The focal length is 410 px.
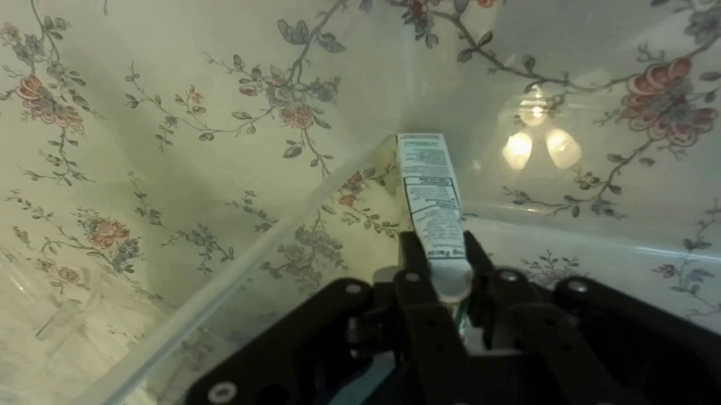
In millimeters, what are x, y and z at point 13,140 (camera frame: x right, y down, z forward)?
(-251, -46, 297)

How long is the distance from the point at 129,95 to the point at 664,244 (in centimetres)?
30.7

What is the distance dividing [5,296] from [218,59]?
1.415 feet

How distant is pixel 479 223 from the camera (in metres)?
0.233

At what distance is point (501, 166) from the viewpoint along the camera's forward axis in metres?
0.210

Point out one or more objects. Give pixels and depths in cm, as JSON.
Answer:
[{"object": "slim white box", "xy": [433, 208], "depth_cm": 16.0}]

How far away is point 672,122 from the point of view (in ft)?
0.584

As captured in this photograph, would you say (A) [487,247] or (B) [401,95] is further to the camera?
(A) [487,247]

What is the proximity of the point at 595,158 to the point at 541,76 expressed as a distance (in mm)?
49

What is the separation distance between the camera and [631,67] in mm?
170

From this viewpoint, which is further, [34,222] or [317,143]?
[34,222]

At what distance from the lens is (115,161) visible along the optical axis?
0.284m

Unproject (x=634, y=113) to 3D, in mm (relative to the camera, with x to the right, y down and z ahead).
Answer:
(118, -40, 180)

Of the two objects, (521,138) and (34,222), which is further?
(34,222)

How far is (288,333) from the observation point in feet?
0.325

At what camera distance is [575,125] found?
18.9 centimetres

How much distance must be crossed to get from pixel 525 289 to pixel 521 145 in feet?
0.336

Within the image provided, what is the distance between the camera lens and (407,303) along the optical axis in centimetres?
10.8
